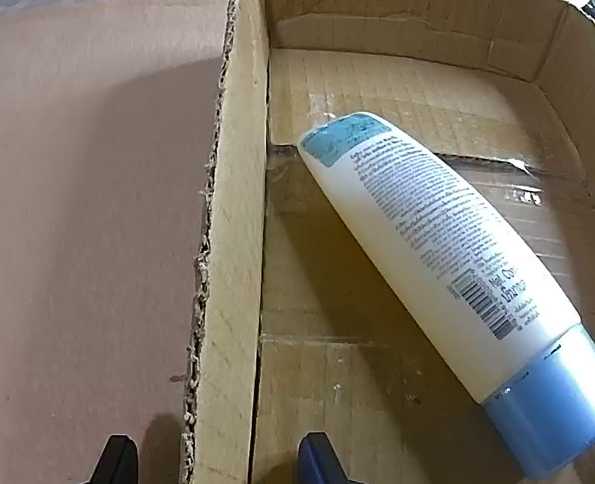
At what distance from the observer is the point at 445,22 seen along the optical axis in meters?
0.22

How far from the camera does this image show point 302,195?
17.2 centimetres

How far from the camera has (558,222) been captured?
17.9 centimetres

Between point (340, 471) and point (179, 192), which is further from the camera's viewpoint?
point (179, 192)

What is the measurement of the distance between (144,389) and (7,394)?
5.1cm

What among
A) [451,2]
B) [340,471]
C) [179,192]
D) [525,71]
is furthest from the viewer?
[525,71]

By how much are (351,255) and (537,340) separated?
7.0 centimetres

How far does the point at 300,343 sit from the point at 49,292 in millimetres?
93

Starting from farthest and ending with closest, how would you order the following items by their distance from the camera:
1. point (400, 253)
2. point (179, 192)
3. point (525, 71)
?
point (525, 71) > point (179, 192) > point (400, 253)

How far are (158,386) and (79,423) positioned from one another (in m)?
0.03

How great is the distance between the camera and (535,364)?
110mm

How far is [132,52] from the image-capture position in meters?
0.23

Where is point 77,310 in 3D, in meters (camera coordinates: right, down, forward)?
(-0.077, 0.022, 0.147)

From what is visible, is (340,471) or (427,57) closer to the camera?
(340,471)

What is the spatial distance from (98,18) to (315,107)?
0.564 feet

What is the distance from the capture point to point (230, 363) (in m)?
0.10

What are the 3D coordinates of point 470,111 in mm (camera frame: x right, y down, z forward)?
(86, -66, 210)

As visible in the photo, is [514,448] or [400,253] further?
[400,253]

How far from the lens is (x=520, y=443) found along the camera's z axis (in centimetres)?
10.7

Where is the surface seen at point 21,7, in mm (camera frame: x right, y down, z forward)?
(-202, -198, 284)

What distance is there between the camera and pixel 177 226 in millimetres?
168

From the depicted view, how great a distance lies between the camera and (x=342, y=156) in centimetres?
15.8

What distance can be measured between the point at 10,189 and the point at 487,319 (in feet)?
0.63
